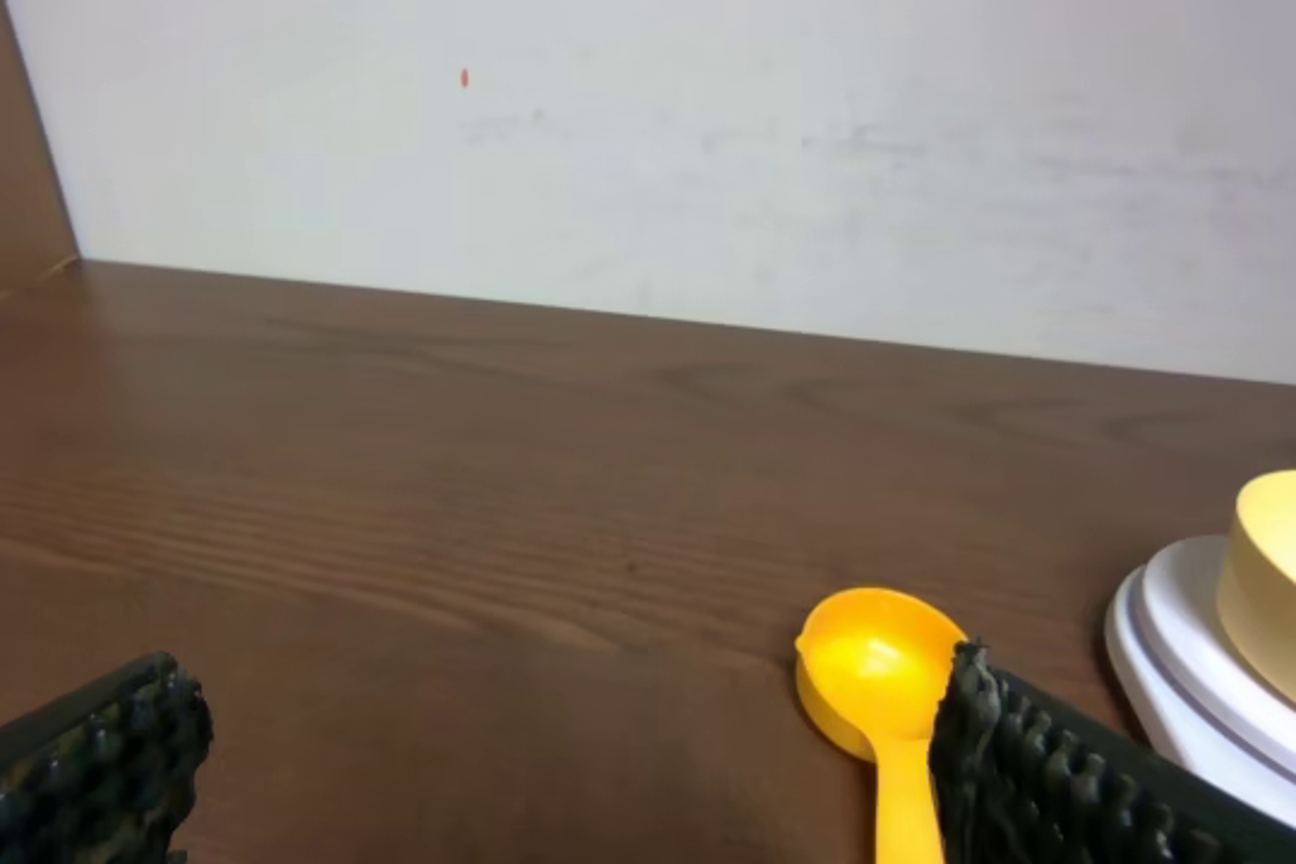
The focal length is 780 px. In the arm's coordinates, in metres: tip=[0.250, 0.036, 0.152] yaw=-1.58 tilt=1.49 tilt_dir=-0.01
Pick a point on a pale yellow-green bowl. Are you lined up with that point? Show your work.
Pale yellow-green bowl: at (1292, 553)
Going straight down, the gripper lands: below the image
Offset right in the image ≈ 0.241 m
Offset up in the image ≈ 0.135 m
Image right, in the arm's axes = (cos(yaw), sin(yaw)) = (cos(-1.58), sin(-1.58)) = (-0.009, -1.000)
Image up, in the arm's axes = (-sin(yaw), cos(yaw)) = (1.000, -0.009)
Move = offset right · image right + offset up · image up = 0.241 · (-0.009, -1.000) + 0.135 · (1.000, -0.009) = (0.133, -0.242) m
New position = tip + move = (0.250, 0.036) + (0.133, -0.242) = (0.383, -0.206) m
Length of the move = √(0.133² + (-0.242)²) = 0.276 m
Lined up (within 0.02 m)? 0.276 ≥ 0.02, so no
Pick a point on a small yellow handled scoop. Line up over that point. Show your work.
Small yellow handled scoop: at (877, 678)
Going straight down, the gripper lands: below the image
Offset right in the image ≈ 0.127 m
Offset up in the image ≈ 0.152 m
Image right, in the arm's axes = (cos(yaw), sin(yaw)) = (cos(-1.58), sin(-1.58)) = (-0.009, -1.000)
Image up, in the arm's axes = (-sin(yaw), cos(yaw)) = (1.000, -0.009)
Move = offset right · image right + offset up · image up = 0.127 · (-0.009, -1.000) + 0.152 · (1.000, -0.009) = (0.151, -0.128) m
New position = tip + move = (0.250, 0.036) + (0.151, -0.128) = (0.401, -0.092) m
Length of the move = √(0.151² + (-0.128)²) = 0.198 m
Already lined up (within 0.02 m)? 0.198 ≥ 0.02, so no
